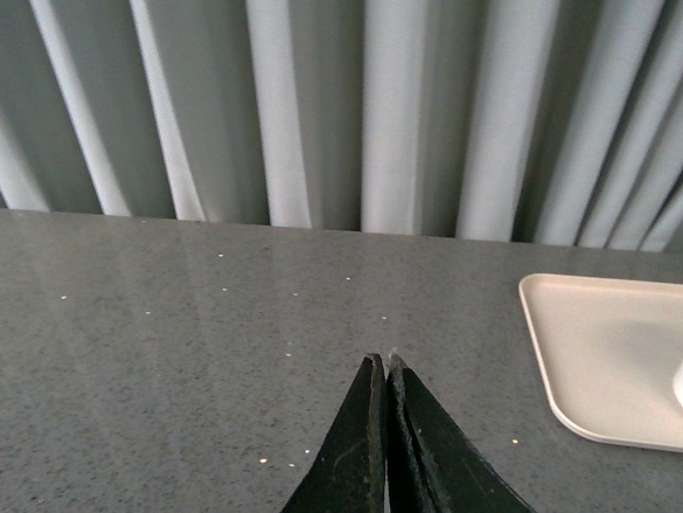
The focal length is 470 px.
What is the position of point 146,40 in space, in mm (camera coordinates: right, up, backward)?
(-212, 235, -508)

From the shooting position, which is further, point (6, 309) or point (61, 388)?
point (6, 309)

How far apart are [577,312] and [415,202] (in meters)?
0.233

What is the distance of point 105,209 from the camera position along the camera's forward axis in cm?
68.2

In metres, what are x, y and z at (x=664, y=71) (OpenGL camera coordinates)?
(0.327, 0.187, -0.475)

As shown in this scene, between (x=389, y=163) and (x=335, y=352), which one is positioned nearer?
(x=335, y=352)

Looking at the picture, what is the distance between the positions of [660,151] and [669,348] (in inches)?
9.02

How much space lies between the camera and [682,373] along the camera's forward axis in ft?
1.257

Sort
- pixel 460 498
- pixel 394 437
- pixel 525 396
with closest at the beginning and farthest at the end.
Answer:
pixel 460 498, pixel 394 437, pixel 525 396

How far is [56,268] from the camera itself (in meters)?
0.564

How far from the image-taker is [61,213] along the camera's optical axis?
69.0 cm

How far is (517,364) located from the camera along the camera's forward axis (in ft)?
1.402

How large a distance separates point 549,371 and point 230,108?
0.470 m

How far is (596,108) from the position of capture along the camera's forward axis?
1.673ft

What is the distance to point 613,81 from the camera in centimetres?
48.5

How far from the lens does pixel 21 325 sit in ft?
1.544

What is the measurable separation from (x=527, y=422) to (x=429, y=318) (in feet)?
0.474

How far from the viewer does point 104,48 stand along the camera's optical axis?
551 millimetres

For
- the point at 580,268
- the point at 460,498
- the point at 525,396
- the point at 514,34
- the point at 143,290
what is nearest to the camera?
the point at 460,498

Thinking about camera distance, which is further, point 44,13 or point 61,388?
point 44,13

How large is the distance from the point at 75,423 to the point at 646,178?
0.646 metres

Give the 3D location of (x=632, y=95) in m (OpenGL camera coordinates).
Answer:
(0.317, 0.176, -0.511)

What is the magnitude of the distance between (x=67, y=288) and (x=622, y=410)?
57.5 centimetres
